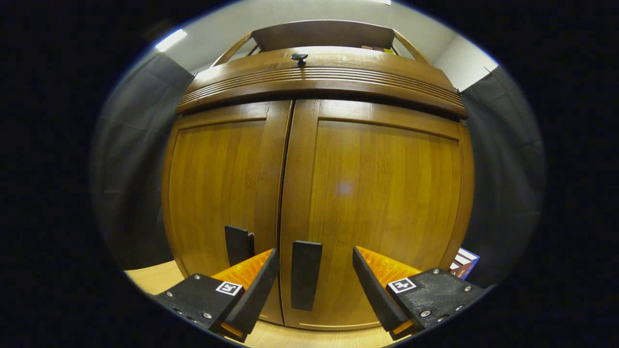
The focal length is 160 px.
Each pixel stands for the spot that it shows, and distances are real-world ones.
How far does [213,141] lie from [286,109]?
0.117 metres

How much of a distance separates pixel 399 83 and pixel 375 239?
9.44 inches

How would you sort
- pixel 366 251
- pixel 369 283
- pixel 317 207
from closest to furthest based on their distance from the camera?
pixel 369 283, pixel 366 251, pixel 317 207

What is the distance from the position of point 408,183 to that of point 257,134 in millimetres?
193

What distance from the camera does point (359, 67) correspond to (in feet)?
0.546

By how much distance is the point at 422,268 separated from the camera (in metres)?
0.134

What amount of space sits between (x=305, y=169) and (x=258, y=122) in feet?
0.319

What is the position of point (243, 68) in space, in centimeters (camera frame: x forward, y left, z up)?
(20.0, 12.8, 23.4)

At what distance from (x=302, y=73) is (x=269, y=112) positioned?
0.087 m

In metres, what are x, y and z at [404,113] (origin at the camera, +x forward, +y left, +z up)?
(0.157, -0.121, 0.094)

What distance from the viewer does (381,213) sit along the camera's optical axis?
0.504 ft

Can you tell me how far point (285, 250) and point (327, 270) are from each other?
59mm

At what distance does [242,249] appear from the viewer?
0.137 metres

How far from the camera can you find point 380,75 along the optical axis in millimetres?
160

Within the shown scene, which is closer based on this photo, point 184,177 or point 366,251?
point 366,251

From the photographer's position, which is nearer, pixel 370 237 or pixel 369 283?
pixel 369 283

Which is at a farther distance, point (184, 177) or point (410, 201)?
point (184, 177)

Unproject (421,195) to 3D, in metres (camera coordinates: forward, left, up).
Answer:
(0.147, -0.131, -0.024)

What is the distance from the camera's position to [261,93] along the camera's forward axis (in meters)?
0.183

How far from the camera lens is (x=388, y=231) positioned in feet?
0.494

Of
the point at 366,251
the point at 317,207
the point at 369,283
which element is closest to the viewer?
the point at 369,283

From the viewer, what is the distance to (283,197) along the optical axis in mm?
167

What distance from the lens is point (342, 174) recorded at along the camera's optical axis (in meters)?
0.164
